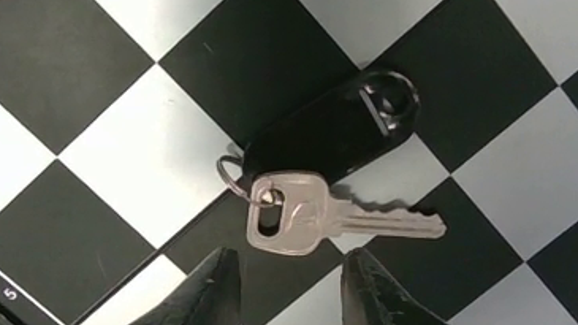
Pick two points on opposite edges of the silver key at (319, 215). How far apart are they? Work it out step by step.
Real size ~ 5.3 cm
Edges: (250, 209), (445, 228)
Size in pixels = sqrt((445 - 250)**2 + (228 - 209)**2) = 196 px
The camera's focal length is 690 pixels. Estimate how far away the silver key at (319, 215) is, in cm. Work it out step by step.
Depth = focal length * real size / size in pixels = 690 * 5.3 / 196 = 18.7 cm
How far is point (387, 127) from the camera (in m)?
0.169
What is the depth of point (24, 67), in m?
0.164
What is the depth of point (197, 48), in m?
0.166
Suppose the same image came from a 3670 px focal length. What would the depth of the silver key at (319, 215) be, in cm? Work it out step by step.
Depth = focal length * real size / size in pixels = 3670 * 5.3 / 196 = 99.2 cm
